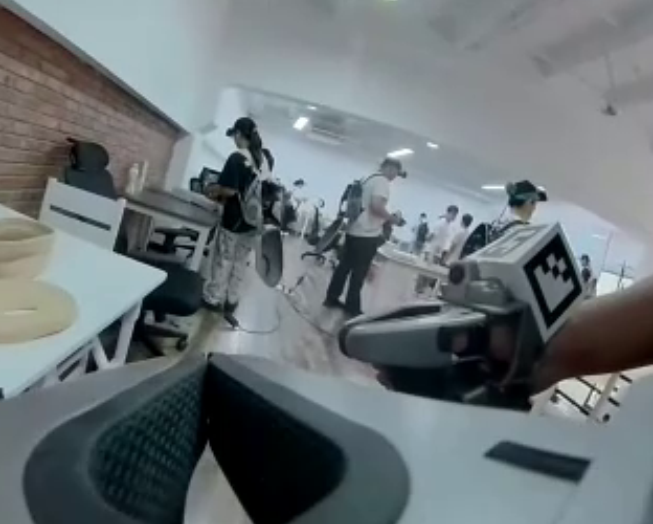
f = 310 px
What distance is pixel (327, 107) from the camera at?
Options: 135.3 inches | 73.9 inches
135.3 inches
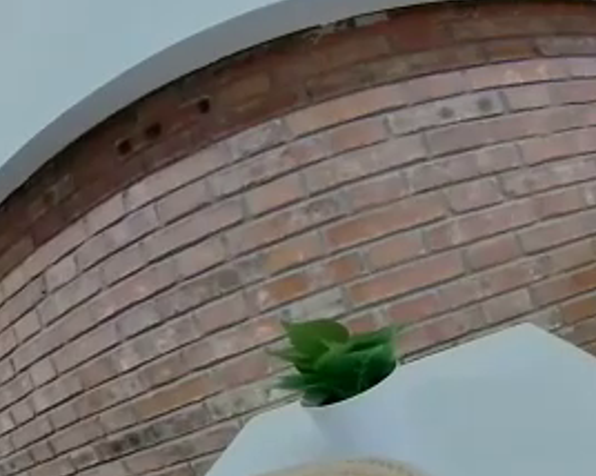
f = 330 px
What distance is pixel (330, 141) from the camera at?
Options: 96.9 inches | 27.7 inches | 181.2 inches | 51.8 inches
27.7 inches
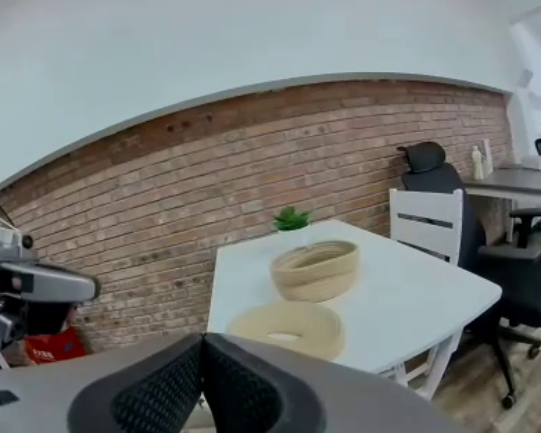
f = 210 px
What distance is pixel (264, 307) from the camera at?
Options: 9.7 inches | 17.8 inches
17.8 inches
